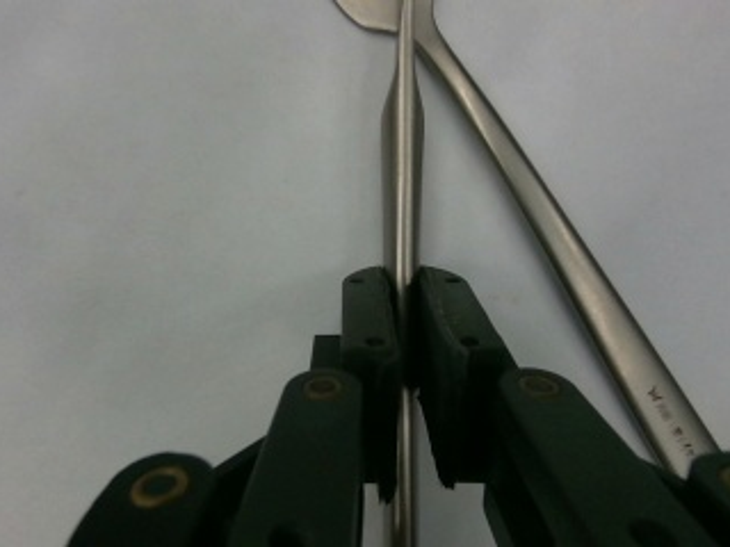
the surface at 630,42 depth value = 11 cm
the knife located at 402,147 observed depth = 10 cm
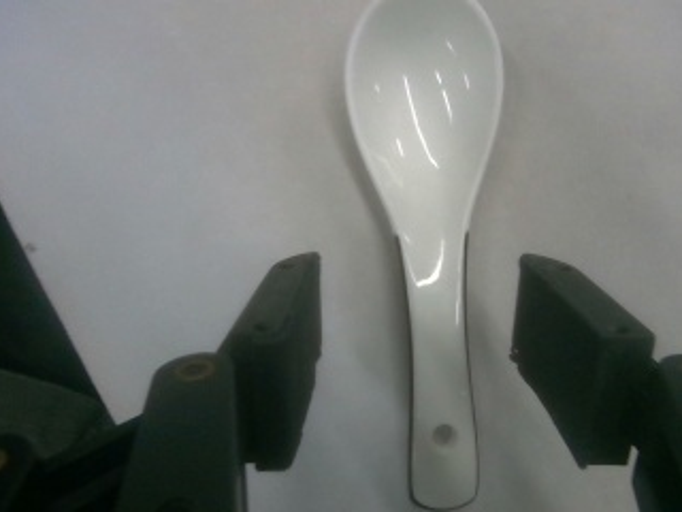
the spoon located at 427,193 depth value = 12 cm
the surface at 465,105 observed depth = 12 cm
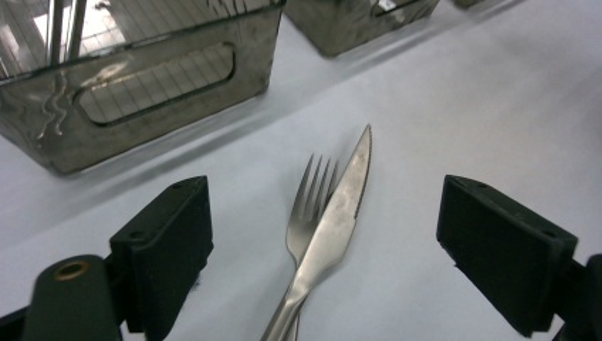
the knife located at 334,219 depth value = 18 cm
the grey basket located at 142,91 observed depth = 21 cm
